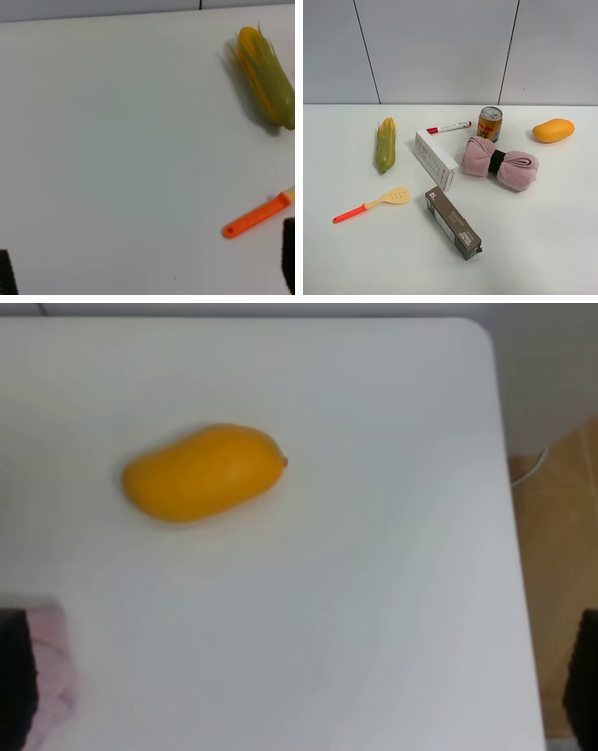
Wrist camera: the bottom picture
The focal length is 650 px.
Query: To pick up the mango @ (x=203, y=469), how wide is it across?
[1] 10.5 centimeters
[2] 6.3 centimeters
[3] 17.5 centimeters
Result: 2
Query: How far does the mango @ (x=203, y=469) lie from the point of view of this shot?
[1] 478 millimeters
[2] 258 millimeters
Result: 1
